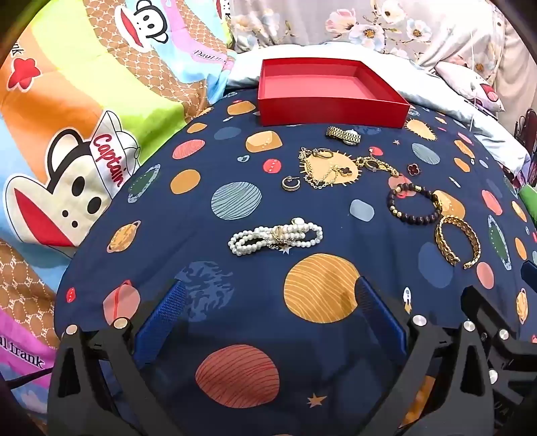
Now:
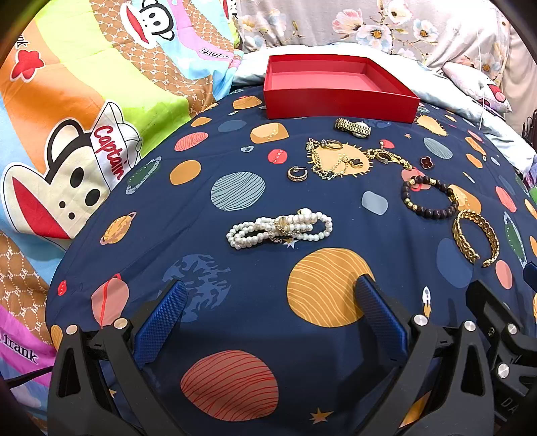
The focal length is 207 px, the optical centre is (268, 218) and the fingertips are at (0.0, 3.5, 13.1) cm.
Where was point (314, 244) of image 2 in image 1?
[307, 250]
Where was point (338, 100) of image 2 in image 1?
[330, 108]
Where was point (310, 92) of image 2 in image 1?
[303, 100]
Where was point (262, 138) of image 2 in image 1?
[257, 147]
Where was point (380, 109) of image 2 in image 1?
[371, 115]
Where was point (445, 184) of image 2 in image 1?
[430, 191]
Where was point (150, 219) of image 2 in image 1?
[155, 227]
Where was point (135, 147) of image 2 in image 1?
[134, 154]
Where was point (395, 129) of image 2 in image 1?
[385, 135]
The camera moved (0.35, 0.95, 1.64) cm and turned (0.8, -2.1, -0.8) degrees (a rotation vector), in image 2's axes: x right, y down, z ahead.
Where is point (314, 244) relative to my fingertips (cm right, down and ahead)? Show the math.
Same point in image 1: (307, 250)
Lens distortion: small
Corrected for the turn = (307, 250) rotated by (-0.8, 2.1, 0.8) degrees = (315, 254)
Disparity in y = 254 - 244 = 10 px
Pixels from centre = 254 - 218 = 36 px
Depth = (focal length * move down - pixels from centre * move ahead) / disparity = (207 * 0.95 - 36 * 1.64) / 10 = (196.65 - 59.04) / 10 = 137.61 / 10 = 13.8 cm
Right of the camera = (x - centre x) * depth / focal length = (314 - 268) * 13.8 / 207 = 3.1 cm
Down from the camera = (y - centre y) * depth / focal length = (244 - 218) * 13.8 / 207 = 1.7 cm
Offset = (right, down, depth) - fingertips = (3.1, 1.7, 13.8) - (0.0, 3.5, 13.1) = (3.1, -1.8, 0.7) cm
Is that point where the fingertips would close? maybe
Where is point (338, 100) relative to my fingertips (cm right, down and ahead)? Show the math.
Same point in image 1: (330, 108)
Lens distortion: too large to triangulate
Depth ~ 23.5 cm
Right of the camera ~ 9.5 cm
Down from the camera ~ -15.9 cm
Offset = (right, down, depth) - fingertips = (9.5, -15.9, 23.5) - (0.0, 3.5, 13.1) = (9.5, -19.4, 10.4) cm
Is that point where the fingertips would close? no
